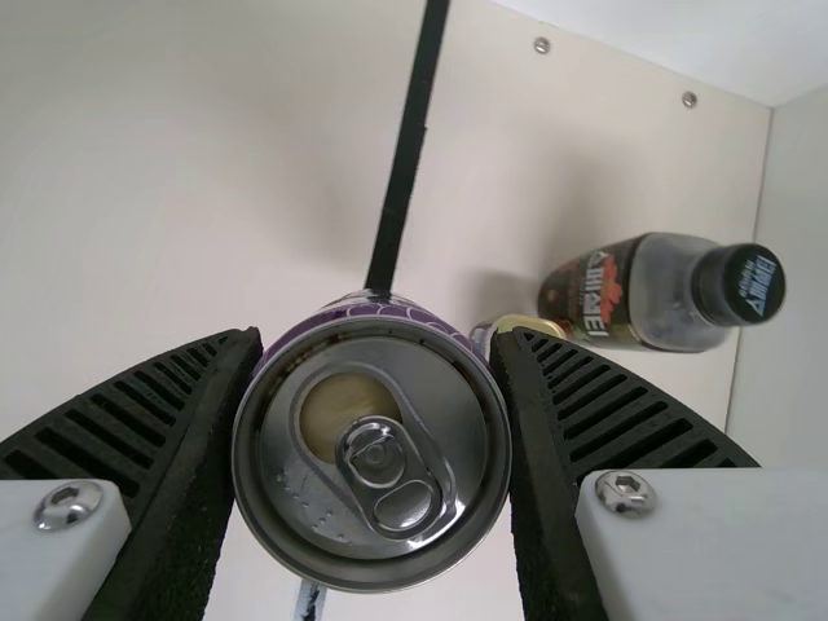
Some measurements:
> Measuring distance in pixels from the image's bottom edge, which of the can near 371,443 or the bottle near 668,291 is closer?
the can
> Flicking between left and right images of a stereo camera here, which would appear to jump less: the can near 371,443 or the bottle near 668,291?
the bottle
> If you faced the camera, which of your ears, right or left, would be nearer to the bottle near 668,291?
left
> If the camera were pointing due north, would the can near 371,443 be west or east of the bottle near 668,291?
west
